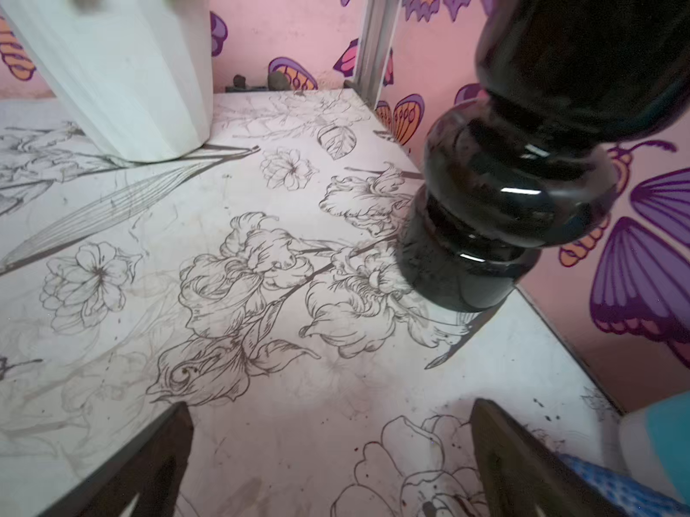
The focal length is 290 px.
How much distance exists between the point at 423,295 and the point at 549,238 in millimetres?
88

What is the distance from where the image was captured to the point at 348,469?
0.149m

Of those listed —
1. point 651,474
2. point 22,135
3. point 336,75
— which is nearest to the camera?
point 651,474

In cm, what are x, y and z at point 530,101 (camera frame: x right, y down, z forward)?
(7.7, -6.1, 12.3)

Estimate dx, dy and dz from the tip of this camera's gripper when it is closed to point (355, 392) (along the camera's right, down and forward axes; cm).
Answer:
(0.9, 2.4, 7.6)

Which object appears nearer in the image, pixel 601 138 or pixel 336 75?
pixel 601 138

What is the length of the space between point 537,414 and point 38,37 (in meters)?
0.377

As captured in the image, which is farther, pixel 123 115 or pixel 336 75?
pixel 336 75

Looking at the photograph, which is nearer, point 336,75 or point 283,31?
point 283,31

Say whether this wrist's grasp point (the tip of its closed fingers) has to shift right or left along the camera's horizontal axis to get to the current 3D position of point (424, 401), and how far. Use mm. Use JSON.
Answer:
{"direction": "right", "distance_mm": 50}

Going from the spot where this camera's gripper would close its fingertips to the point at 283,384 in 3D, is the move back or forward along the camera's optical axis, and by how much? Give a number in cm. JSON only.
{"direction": "forward", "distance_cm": 7.3}

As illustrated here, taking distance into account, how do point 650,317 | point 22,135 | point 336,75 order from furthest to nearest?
point 336,75, point 22,135, point 650,317

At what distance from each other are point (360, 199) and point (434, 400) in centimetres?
17.1

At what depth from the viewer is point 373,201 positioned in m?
0.279

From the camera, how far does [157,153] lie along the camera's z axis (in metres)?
0.253

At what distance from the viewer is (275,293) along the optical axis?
20.3cm

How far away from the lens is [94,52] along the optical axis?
179mm

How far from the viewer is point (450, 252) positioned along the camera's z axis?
0.616ft

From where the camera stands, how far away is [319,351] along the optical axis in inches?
7.22

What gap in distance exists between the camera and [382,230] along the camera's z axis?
25.8 cm

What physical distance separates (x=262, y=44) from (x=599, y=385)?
18.72 inches

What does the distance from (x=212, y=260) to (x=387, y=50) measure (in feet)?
1.257

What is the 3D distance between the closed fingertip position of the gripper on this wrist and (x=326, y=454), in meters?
0.072

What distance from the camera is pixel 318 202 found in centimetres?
26.7

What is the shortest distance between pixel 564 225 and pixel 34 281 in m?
0.313

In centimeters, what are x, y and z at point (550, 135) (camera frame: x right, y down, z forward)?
(9.4, -5.3, 13.6)

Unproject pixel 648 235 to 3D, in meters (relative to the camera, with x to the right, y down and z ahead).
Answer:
(0.206, -0.014, 0.206)
